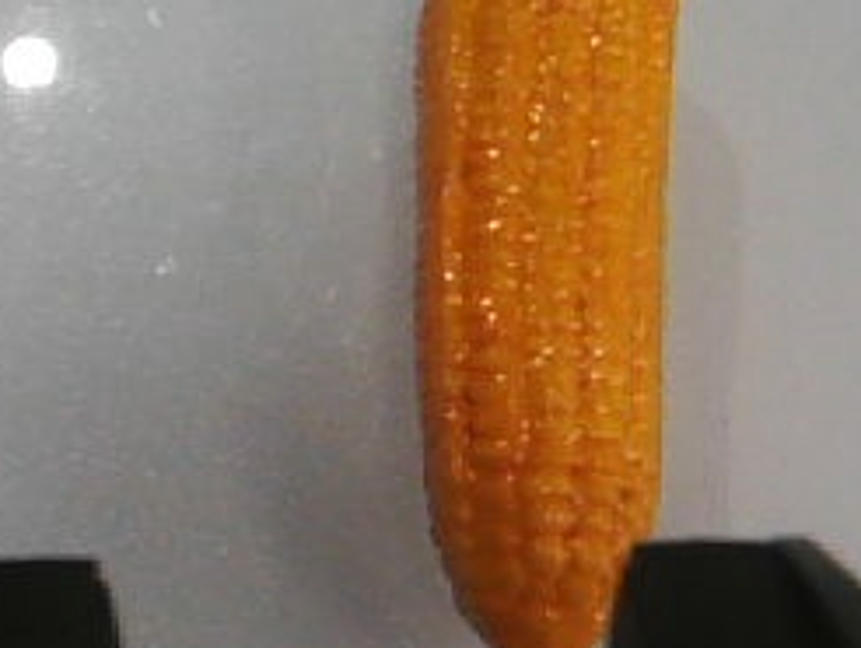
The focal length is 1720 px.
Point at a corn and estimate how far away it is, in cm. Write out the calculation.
Pixel: (544, 40)
Endpoints: (421, 280), (658, 289)
Apparent size = sqrt((658 - 421)^2 + (289 - 280)^2) = 237 px
Real size: about 3.8 cm
Distance from the camera = focal length * real size / apparent size = 1720 * 3.8 / 237 = 27.6 cm
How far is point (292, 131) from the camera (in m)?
0.332
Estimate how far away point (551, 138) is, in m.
0.276
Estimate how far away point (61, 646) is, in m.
0.101
